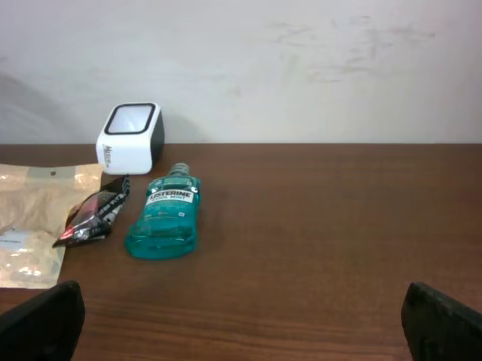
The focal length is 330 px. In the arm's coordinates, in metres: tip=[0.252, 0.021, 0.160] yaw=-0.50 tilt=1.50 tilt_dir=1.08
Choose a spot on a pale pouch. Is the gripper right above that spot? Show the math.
Pale pouch: pixel (11, 259)
Going straight down, the gripper lands: below the picture
Error right in the picture ~ -0.218 m
Error up in the picture ~ 0.157 m
Picture right, in the arm's axes = (cos(yaw), sin(yaw)) = (cos(-0.50), sin(-0.50)) = (0.878, -0.479)
Picture up, in the arm's axes = (-sin(yaw), cos(yaw)) = (0.479, 0.878)
Move = error right * picture right + error up * picture up = -0.218 * (0.878, -0.479) + 0.157 * (0.479, 0.878) = (-0.116, 0.242) m
Goal = tip + move = (0.252, 0.021) + (-0.116, 0.242) = (0.136, 0.263) m
Distance to move = sqrt((-0.116)**2 + 0.242**2) = 0.268 m
Lined up (within 0.02 m)? 0.268 >= 0.02, so no
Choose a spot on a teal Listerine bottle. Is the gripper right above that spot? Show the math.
Teal Listerine bottle: pixel (163, 234)
Going straight down, the gripper lands: below the picture
Error right in the picture ~ -0.092 m
Error up in the picture ~ 0.213 m
Picture right, in the arm's axes = (cos(yaw), sin(yaw)) = (cos(-0.50), sin(-0.50)) = (0.878, -0.479)
Picture up, in the arm's axes = (-sin(yaw), cos(yaw)) = (0.479, 0.878)
Move = error right * picture right + error up * picture up = -0.092 * (0.878, -0.479) + 0.213 * (0.479, 0.878) = (0.021, 0.231) m
Goal = tip + move = (0.252, 0.021) + (0.021, 0.231) = (0.273, 0.252) m
Distance to move = sqrt(0.021**2 + 0.231**2) = 0.232 m
Lined up (within 0.02 m)? 0.232 >= 0.02, so no
